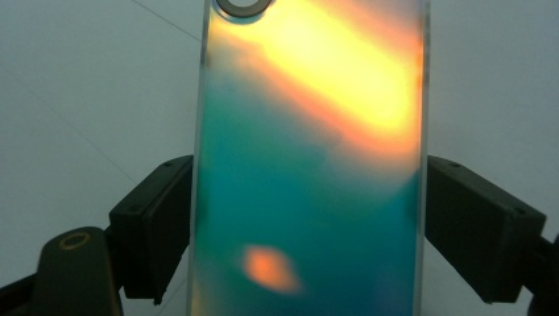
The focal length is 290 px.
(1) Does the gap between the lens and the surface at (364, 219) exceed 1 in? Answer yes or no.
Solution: Yes
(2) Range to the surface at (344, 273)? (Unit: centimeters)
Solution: Close to 8.1 cm.
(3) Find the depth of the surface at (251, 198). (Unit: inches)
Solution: 3.3 in or so.
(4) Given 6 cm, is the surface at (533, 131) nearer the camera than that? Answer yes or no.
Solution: No
